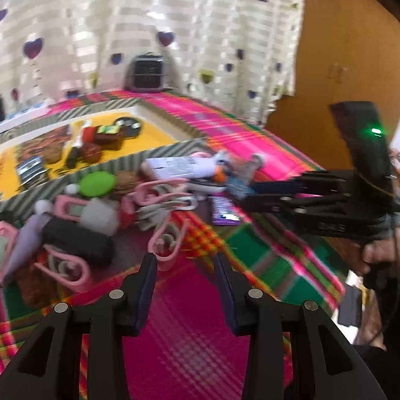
Question: Camera-to-pink clip at 166,246 range?
A) 14 centimetres B) 7 centimetres C) 21 centimetres D) 10 centimetres
Answer: A

Question: Which one's further back, pixel 204,286 or pixel 275,97?
A) pixel 204,286 B) pixel 275,97
Answer: B

Question: Is pixel 258,233 out past 14 centimetres from the camera?
A) No B) Yes
Answer: B

Question: From where the camera sits, does pixel 219,122 lie nearer than pixel 193,294?
A) No B) Yes
Answer: A

Question: depth of pixel 286,266
A) 15 centimetres B) 9 centimetres C) 5 centimetres D) 26 centimetres
Answer: A

Question: Where along the depth axis is pixel 178,319, counting from the camera?
A) 7 centimetres B) 11 centimetres
Answer: B

